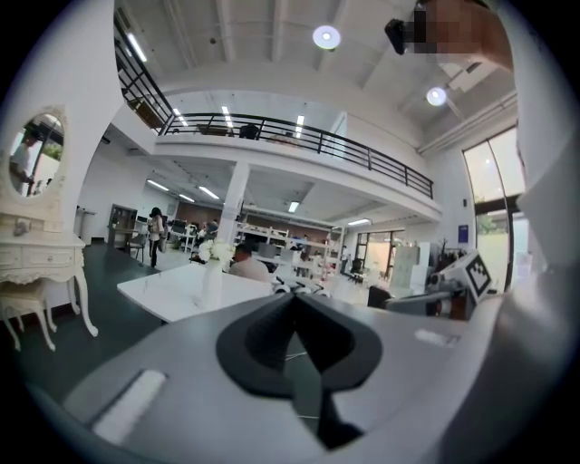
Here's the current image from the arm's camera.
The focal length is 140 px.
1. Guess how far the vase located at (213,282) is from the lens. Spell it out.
fifty-two centimetres
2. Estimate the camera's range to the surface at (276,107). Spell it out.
four hundred fifty-three centimetres
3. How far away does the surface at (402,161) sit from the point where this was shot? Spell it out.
three hundred twenty-one centimetres
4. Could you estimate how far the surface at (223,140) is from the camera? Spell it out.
two hundred twenty centimetres
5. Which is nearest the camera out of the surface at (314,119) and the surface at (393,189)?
the surface at (393,189)
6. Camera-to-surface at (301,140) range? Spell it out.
two hundred ninety-one centimetres
